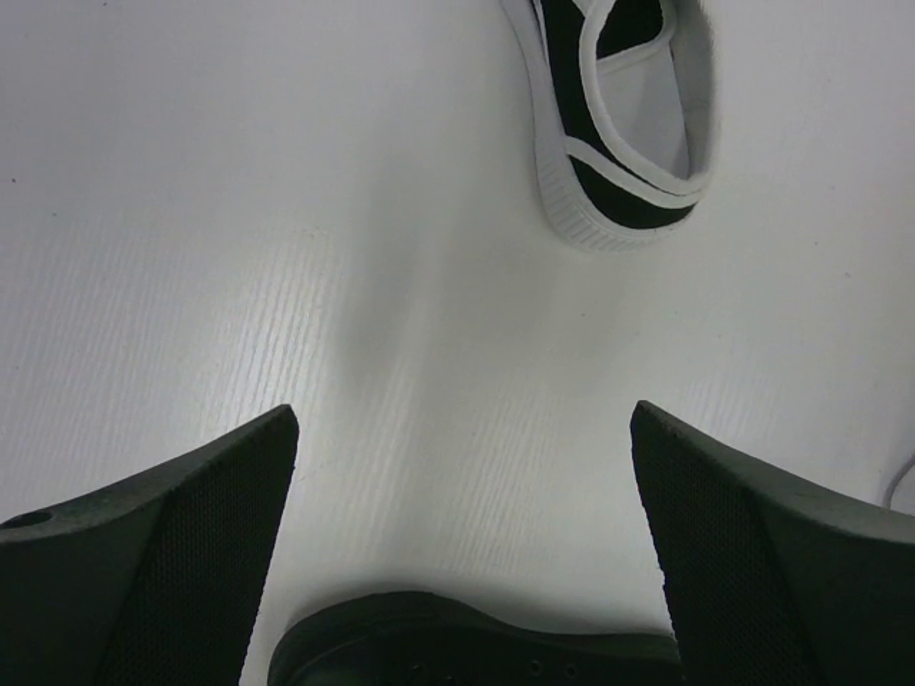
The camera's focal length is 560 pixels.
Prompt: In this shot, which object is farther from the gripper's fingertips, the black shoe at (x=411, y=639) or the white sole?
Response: black shoe

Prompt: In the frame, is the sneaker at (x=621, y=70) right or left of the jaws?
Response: right

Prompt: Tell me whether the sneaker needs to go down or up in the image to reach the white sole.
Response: down

